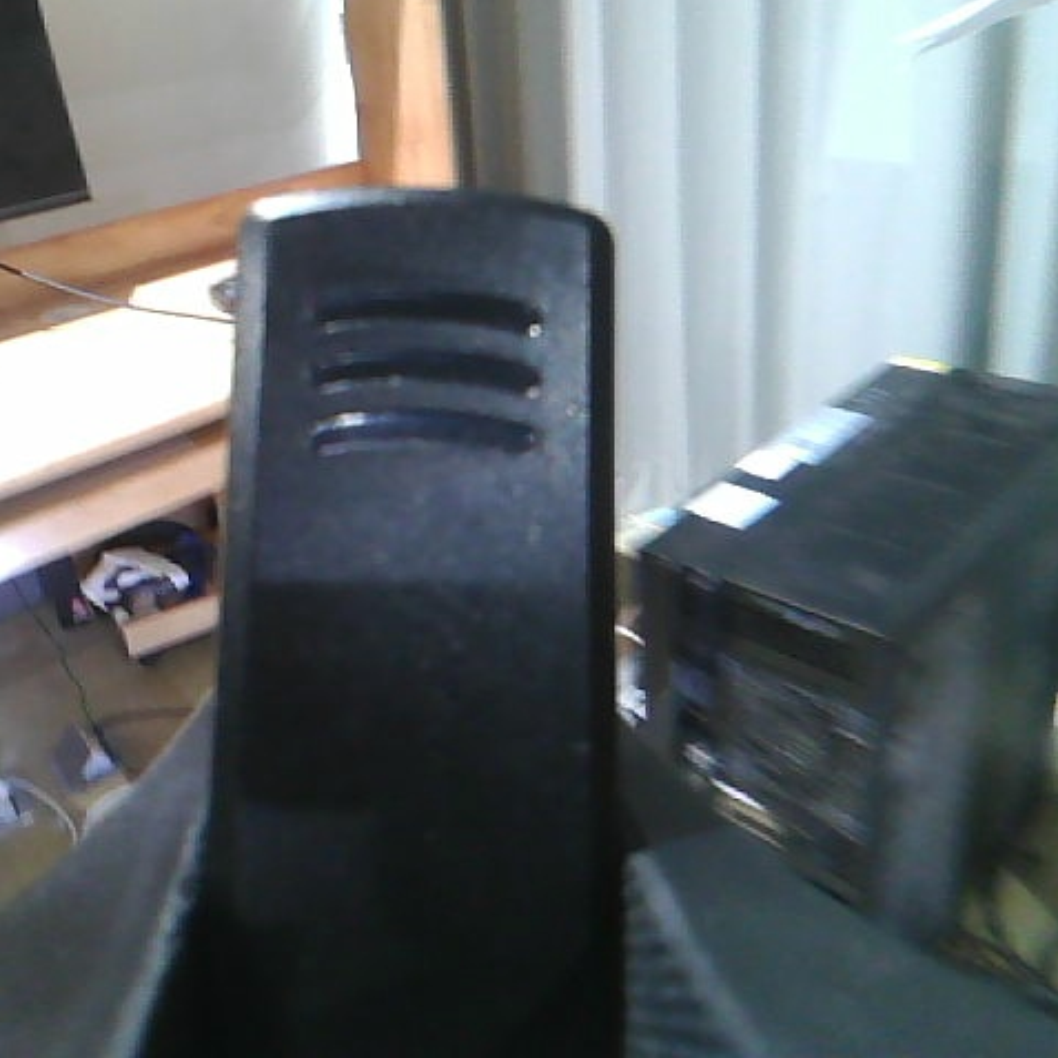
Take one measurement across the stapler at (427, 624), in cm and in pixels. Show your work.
Physical size ≈ 3.5 cm
Opposite edges: (220, 624), (611, 624)
Apparent size = 611 - 220 = 391 px
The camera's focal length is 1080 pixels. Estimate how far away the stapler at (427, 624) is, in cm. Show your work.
Depth = focal length · physical size / apparent size = 1080 · 3.5 / 391 = 9.7 cm
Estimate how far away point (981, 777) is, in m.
1.171
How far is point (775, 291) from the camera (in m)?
1.662
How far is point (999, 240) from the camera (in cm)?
135.4
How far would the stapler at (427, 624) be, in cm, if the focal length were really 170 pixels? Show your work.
Depth = focal length · physical size / apparent size = 170 · 3.5 / 391 = 1.5 cm
